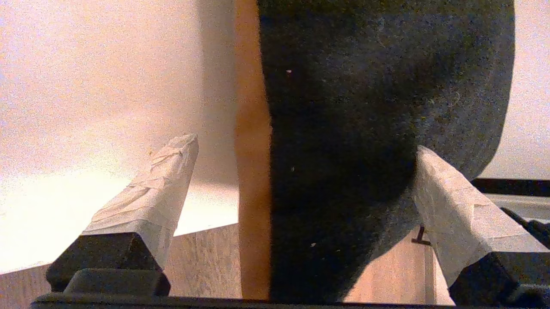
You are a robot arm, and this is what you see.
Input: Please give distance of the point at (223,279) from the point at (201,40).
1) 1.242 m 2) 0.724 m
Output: 2)
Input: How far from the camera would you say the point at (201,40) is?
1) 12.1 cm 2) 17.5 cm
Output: 2)
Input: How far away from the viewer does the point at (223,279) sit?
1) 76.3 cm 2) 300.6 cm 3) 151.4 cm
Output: 1)
